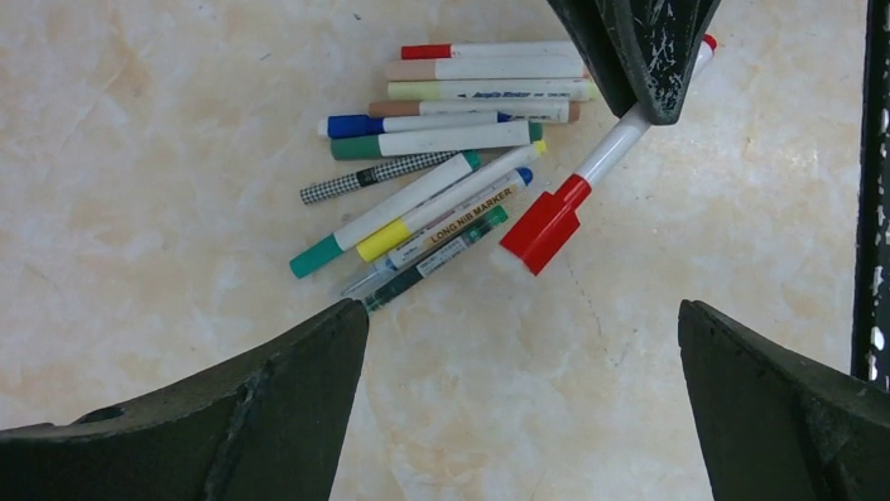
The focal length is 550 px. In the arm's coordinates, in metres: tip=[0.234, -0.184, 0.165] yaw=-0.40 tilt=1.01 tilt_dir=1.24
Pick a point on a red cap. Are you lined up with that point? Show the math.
Red cap: at (545, 225)
Where the gripper would land if lowered straight down: (550, 320)
Offset right in the picture ≈ 0.006 m
Offset up in the picture ≈ 0.029 m
Picture right, in the arm's axes = (cos(yaw), sin(yaw)) = (cos(-0.40), sin(-0.40)) = (0.921, -0.389)
Picture up, in the arm's axes = (-sin(yaw), cos(yaw)) = (0.389, 0.921)
Move = offset right × picture right + offset up × picture up = 0.006 × (0.921, -0.389) + 0.029 × (0.389, 0.921) = (0.017, 0.024) m
New position = tip + move = (0.234, -0.184) + (0.017, 0.024) = (0.251, -0.160) m
Distance to move = √(0.017² + 0.024²) = 0.029 m
Lined up (within 0.02 m)? 0.029 ≥ 0.02, so no
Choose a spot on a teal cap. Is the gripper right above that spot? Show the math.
Teal cap: at (323, 253)
Where the gripper would land if lowered straight down: (550, 320)
Offset right in the picture ≈ -0.126 m
Offset up in the picture ≈ 0.038 m
Picture right, in the arm's axes = (cos(yaw), sin(yaw)) = (cos(-0.40), sin(-0.40)) = (0.921, -0.389)
Picture up, in the arm's axes = (-sin(yaw), cos(yaw)) = (0.389, 0.921)
Move = offset right × picture right + offset up × picture up = -0.126 × (0.921, -0.389) + 0.038 × (0.389, 0.921) = (-0.101, 0.084) m
New position = tip + move = (0.234, -0.184) + (-0.101, 0.084) = (0.133, -0.100) m
Distance to move = √((-0.101)² + 0.084²) = 0.131 m
Lined up (within 0.02 m)? 0.131 ≥ 0.02, so no
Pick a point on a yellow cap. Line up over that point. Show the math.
Yellow cap: at (375, 246)
Where the gripper would land if lowered straight down: (550, 320)
Offset right in the picture ≈ -0.097 m
Offset up in the picture ≈ 0.042 m
Picture right, in the arm's axes = (cos(yaw), sin(yaw)) = (cos(-0.40), sin(-0.40)) = (0.921, -0.389)
Picture up, in the arm's axes = (-sin(yaw), cos(yaw)) = (0.389, 0.921)
Move = offset right × picture right + offset up × picture up = -0.097 × (0.921, -0.389) + 0.042 × (0.389, 0.921) = (-0.073, 0.076) m
New position = tip + move = (0.234, -0.184) + (-0.073, 0.076) = (0.161, -0.108) m
Distance to move = √((-0.073)² + 0.076²) = 0.105 m
Lined up to begin with (within 0.02 m)? 0.105 ≥ 0.02, so no
